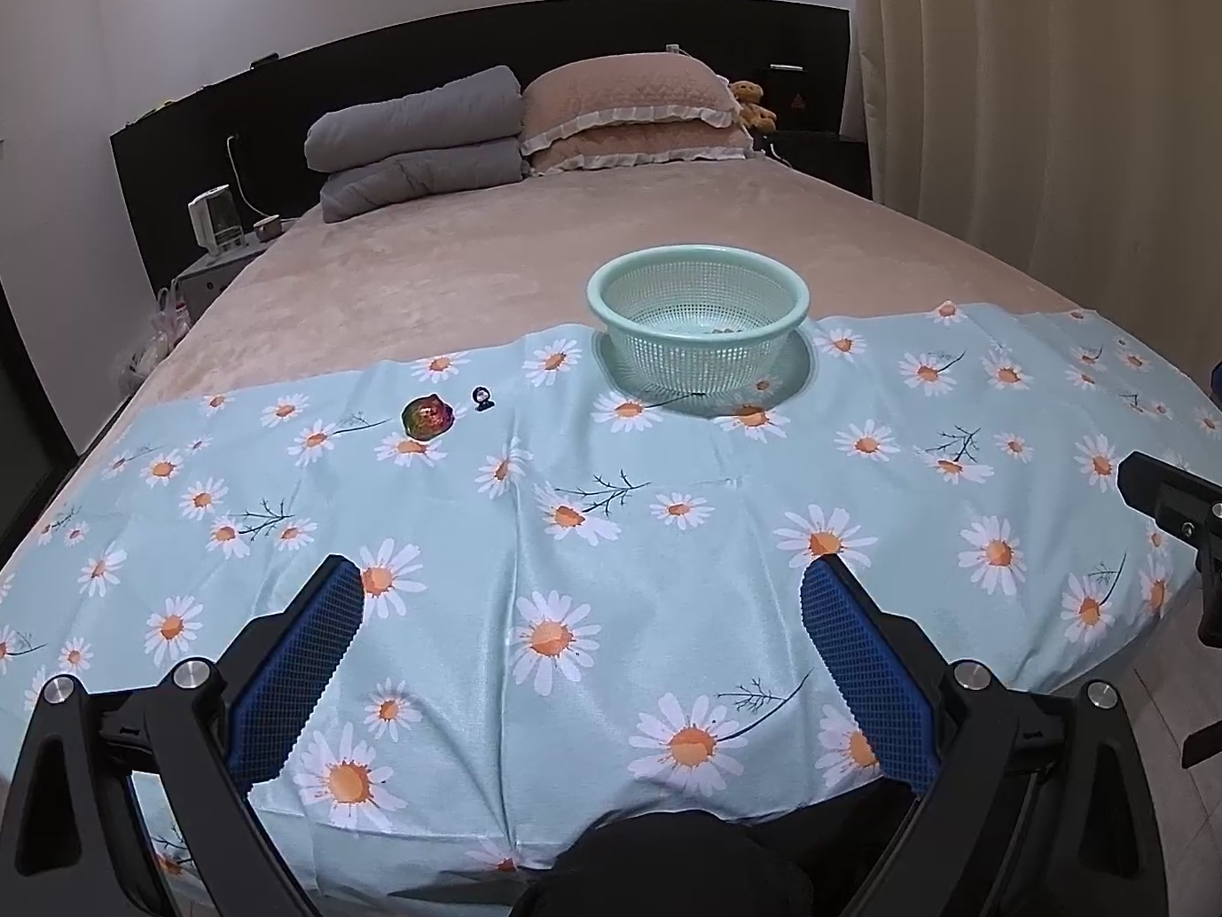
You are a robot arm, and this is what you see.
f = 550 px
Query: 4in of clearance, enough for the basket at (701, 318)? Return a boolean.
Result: False
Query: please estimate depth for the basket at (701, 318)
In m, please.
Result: Maybe 0.59m.
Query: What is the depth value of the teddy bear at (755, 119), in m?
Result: 1.66m from the camera.
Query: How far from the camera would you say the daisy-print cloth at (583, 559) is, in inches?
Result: I'd estimate 13in.
